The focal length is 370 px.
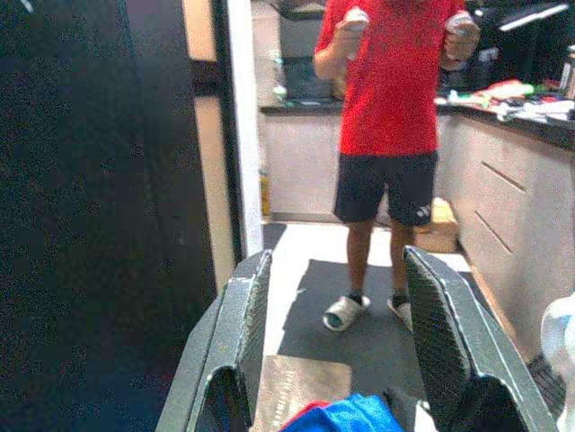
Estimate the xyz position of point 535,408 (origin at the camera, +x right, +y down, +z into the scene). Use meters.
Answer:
(0.041, 0.032, 0.061)

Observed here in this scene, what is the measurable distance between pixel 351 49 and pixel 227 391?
41.54 inches

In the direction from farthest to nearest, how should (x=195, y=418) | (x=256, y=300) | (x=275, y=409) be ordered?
(x=275, y=409) > (x=256, y=300) > (x=195, y=418)

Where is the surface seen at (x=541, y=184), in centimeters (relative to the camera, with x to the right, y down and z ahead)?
(74.0, -9.0, 108.1)

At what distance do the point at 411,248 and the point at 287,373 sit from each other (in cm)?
108.1

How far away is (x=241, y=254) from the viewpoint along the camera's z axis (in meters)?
1.15

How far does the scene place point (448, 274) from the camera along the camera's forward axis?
0.09 meters

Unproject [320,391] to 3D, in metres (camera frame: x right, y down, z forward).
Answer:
(0.079, 0.495, 1.027)

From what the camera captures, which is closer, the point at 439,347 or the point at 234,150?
the point at 439,347

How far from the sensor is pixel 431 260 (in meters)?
0.10

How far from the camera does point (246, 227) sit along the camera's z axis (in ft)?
3.72

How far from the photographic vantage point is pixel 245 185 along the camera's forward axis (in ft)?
3.65

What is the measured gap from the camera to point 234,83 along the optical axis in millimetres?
1013

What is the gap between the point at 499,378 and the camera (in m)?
0.06

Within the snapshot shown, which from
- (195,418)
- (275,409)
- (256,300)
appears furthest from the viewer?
(275,409)

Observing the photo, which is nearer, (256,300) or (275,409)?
(256,300)

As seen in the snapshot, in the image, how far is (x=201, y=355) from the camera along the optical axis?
71 mm

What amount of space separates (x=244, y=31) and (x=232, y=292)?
1132 millimetres

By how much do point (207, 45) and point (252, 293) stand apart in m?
0.96

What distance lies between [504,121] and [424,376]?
1531 millimetres

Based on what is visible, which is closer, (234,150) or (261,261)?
(261,261)

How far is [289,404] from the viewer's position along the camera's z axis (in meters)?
0.98

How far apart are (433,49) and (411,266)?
1.12 m
